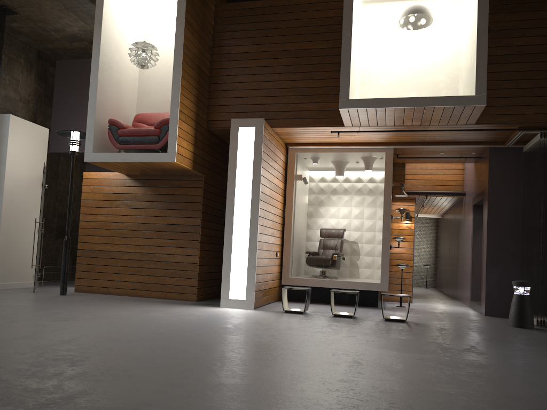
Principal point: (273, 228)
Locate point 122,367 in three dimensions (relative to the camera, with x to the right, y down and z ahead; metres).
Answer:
(-1.10, 1.01, 3.45)

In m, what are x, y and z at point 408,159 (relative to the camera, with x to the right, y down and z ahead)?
(2.89, -1.47, 10.09)

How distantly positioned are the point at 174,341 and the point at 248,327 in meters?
1.29

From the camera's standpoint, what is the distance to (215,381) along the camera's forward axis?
317cm

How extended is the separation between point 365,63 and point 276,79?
67.8 inches

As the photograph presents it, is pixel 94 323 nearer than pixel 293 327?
Yes

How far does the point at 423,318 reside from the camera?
745cm

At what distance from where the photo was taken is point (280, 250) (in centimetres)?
911

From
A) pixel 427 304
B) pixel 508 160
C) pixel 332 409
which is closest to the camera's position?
pixel 332 409

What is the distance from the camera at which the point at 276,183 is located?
8671 millimetres

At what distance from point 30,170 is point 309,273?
6.13 meters

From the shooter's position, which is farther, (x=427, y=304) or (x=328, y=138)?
(x=427, y=304)

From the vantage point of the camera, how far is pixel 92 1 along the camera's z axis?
8166mm

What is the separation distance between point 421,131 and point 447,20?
91.0 inches

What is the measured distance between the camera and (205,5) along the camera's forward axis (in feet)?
26.8

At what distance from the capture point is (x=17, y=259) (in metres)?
8.96

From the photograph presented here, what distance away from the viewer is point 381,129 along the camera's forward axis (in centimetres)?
788

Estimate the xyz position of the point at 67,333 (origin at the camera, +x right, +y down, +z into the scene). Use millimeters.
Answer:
(-2017, 1029, 4623)

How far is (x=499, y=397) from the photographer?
3.14 metres

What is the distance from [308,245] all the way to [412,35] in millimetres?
4798

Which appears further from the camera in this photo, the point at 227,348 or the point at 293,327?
the point at 293,327

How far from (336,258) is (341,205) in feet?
5.23

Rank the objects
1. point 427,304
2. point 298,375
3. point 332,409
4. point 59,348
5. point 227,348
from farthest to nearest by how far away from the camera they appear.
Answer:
point 427,304, point 227,348, point 59,348, point 298,375, point 332,409
